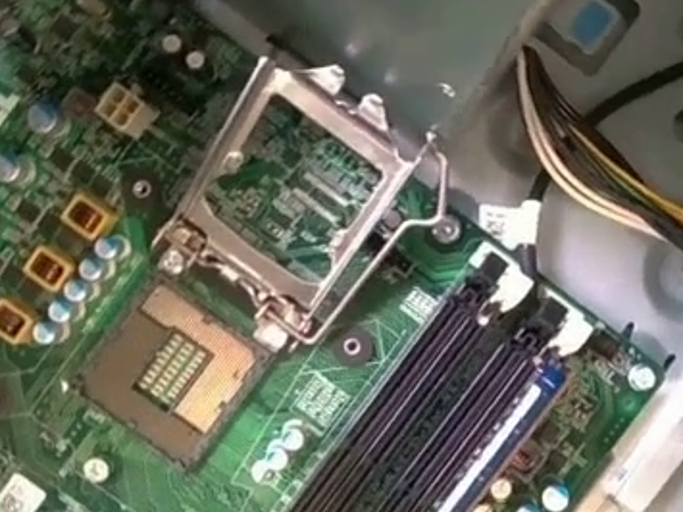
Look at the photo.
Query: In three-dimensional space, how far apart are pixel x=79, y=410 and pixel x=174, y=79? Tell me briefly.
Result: approx 0.098 m
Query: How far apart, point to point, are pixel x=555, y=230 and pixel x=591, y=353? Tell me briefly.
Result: It comes to 0.039 m.
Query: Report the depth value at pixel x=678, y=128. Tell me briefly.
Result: 0.227 m from the camera.
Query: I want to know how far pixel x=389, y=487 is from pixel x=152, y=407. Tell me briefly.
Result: 0.072 m or so.
